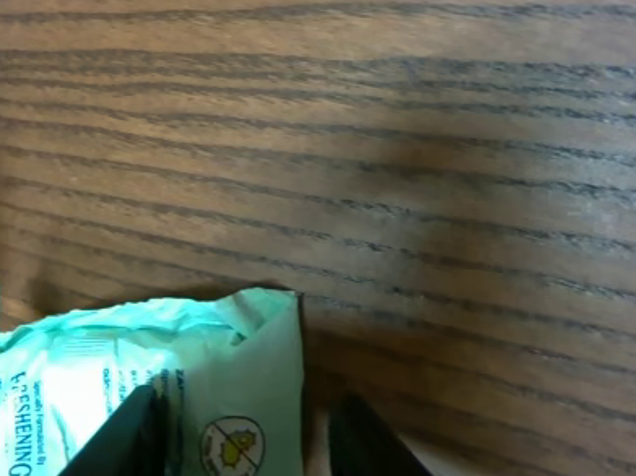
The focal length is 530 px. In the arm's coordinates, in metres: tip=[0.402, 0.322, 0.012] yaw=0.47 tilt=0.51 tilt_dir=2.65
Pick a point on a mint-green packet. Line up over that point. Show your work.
Mint-green packet: at (49, 376)
Going straight down, the gripper lands at: (267, 409)
Gap right in the image ≈ -0.044 m
Gap up in the image ≈ 0.004 m
Image right, in the arm's axes = (cos(yaw), sin(yaw)) = (cos(0.47), sin(0.47)) = (0.892, 0.453)
Image up, in the arm's axes = (-sin(yaw), cos(yaw)) = (-0.453, 0.892)
Move = gap right · image right + gap up · image up = -0.044 · (0.892, 0.453) + 0.004 · (-0.453, 0.892) = (-0.041, -0.016) m
New position = tip + move = (0.402, 0.322) + (-0.041, -0.016) = (0.361, 0.306) m
Length of the move = √((-0.041)² + (-0.016)²) = 0.044 m
Lined up before moving (within 0.02 m)? 0.044 ≥ 0.02, so no
